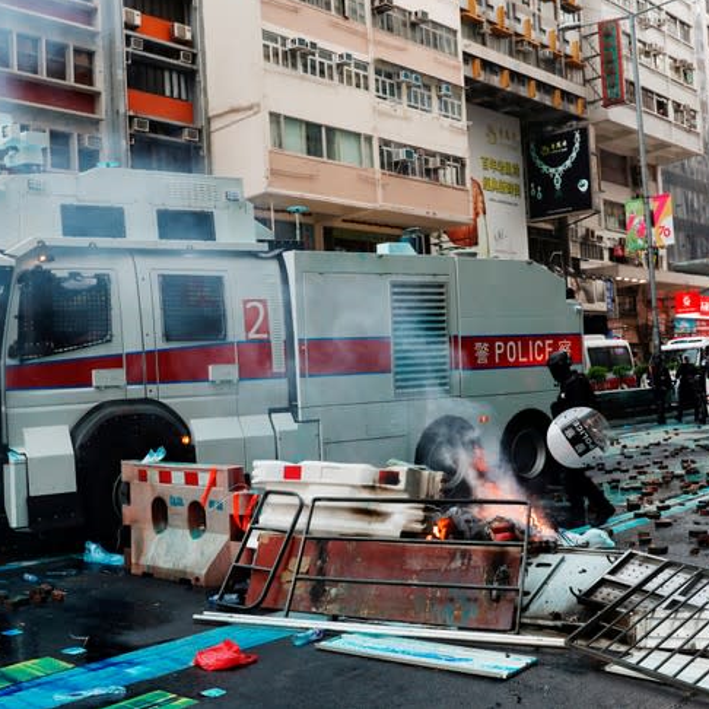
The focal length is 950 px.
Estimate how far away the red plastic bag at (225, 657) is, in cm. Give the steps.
Edge pixels: (197, 668), (254, 654)
Physical size ~ 33.1 cm
Size in the image = sqrt((254 - 197)**2 + (668 - 654)**2) = 59 px
Depth = focal length * physical size / size in the image = 950 * 33.1 / 59 = 533.0 cm
